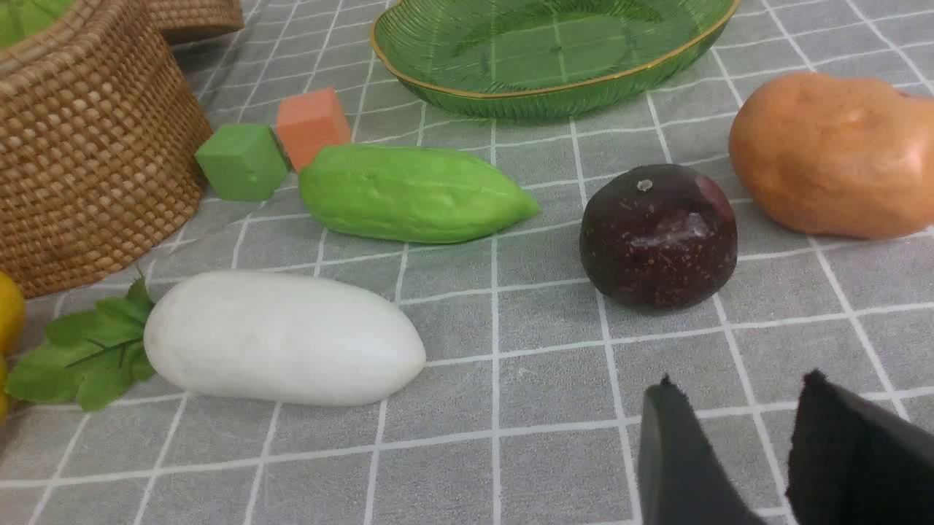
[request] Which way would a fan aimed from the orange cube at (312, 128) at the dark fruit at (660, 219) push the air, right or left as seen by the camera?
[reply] Right
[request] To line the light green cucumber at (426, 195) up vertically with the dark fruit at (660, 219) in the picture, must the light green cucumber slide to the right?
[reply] Yes
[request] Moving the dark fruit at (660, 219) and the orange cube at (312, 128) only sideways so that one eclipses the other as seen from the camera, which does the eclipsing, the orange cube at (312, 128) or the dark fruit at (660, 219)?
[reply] The dark fruit
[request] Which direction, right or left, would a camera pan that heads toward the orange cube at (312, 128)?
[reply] Left
